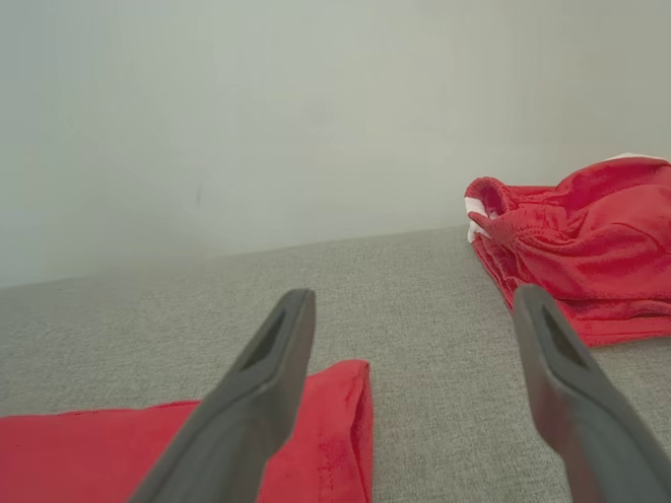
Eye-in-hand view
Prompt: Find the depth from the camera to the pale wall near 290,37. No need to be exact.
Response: Depth: 476 millimetres.

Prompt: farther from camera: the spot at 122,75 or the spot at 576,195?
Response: That's the spot at 122,75.

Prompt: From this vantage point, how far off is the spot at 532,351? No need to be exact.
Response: About 87 millimetres from the camera.

